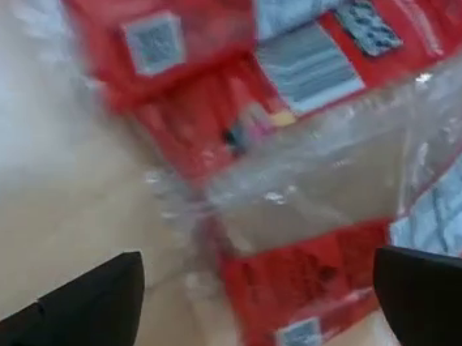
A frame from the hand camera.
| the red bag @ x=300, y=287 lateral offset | Right 1.4 cm. |
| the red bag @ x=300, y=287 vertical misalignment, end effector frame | Down 1.2 cm. |
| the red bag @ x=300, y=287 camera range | 12.4 cm. |
